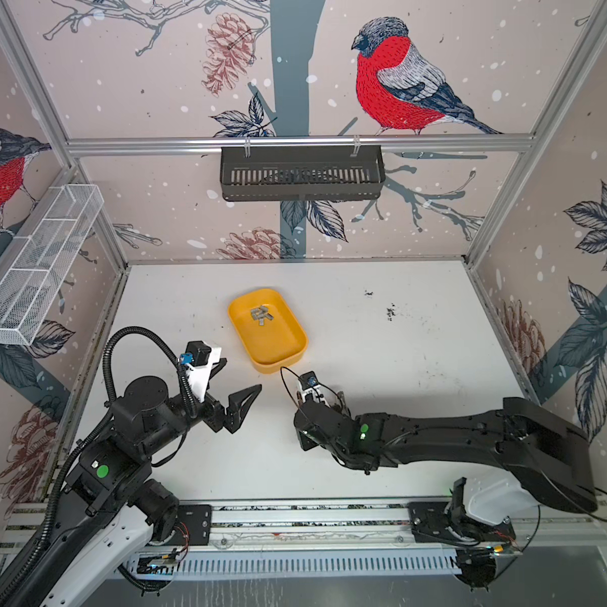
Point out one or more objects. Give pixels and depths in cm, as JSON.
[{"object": "black hanging wire basket", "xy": [357, 172], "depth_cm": 95.2}, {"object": "white wire mesh shelf", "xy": [12, 313], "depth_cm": 71.1}, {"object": "yellow plastic tray", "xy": [274, 341], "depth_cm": 103.5}, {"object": "aluminium rail front", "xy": [361, 527], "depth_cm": 75.9}, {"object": "staple strips pile", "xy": [261, 312], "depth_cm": 109.4}]
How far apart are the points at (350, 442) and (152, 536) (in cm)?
38.0
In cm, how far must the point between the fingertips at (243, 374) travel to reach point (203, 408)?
10.8
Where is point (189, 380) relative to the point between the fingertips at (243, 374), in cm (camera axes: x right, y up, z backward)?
-7.3, 1.4, 10.3
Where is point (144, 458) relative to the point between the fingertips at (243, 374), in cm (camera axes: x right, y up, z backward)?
-12.1, -8.0, 16.1
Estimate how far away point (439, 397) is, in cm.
94.3
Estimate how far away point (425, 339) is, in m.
1.047
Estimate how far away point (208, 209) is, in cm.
113.0
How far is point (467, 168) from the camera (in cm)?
102.7
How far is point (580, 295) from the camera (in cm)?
79.7
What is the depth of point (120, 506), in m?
0.502
